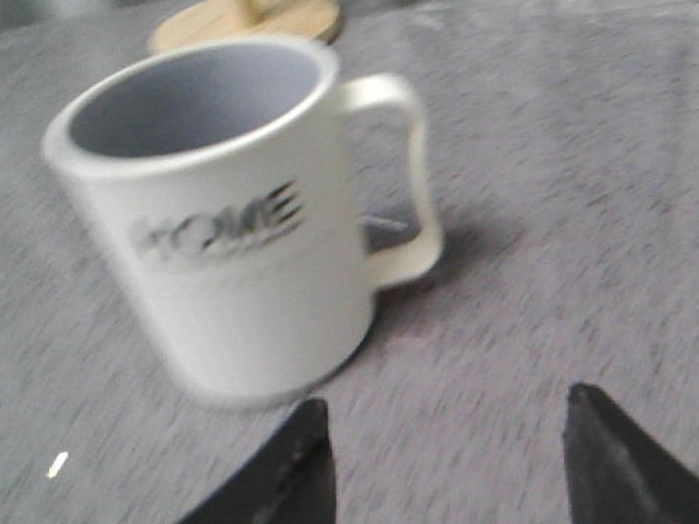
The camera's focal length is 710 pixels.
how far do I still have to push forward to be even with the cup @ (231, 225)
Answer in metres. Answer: 0.085
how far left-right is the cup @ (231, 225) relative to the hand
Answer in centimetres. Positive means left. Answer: +5.9
